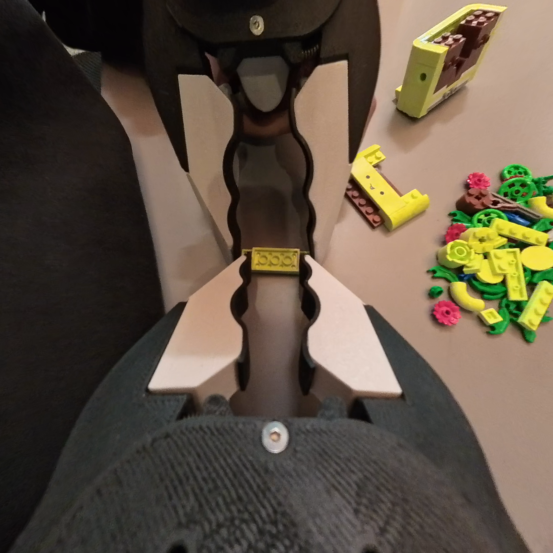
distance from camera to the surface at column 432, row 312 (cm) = 14.6
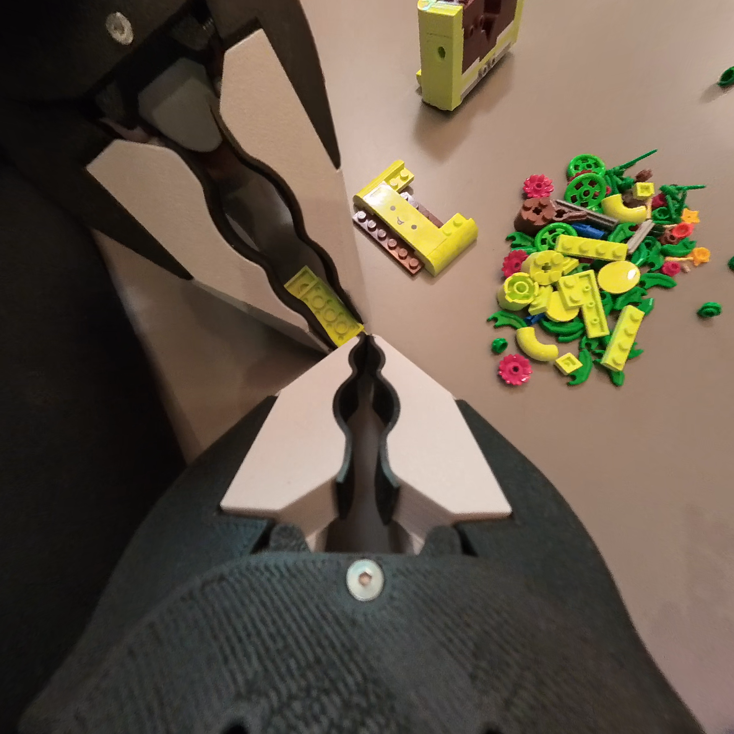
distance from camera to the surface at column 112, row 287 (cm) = 17.0
